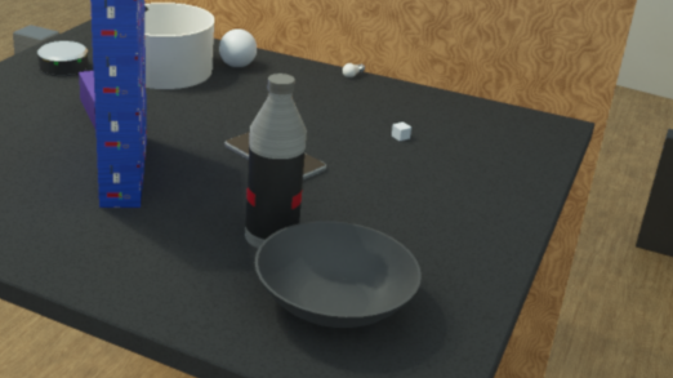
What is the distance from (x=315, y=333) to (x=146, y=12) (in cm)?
82.5

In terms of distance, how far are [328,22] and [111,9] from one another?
0.78 metres

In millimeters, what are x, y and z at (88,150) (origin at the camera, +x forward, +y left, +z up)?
(1264, 358, 55)

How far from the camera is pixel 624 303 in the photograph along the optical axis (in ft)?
8.72

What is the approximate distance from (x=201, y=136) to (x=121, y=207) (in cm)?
23.4

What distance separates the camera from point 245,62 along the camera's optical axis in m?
1.55

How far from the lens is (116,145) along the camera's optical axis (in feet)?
3.58

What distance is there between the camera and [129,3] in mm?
1004

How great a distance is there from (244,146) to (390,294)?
0.39 meters

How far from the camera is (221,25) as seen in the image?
5.993 feet

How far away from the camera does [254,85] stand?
1514 millimetres

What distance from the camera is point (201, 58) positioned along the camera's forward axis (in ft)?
4.87

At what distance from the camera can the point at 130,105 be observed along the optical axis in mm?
1068

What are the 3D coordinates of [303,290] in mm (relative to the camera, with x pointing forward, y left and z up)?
(1014, 37, -114)

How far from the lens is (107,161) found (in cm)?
110.1

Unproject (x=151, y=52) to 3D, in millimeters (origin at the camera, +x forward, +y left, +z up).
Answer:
(1437, 302, 224)
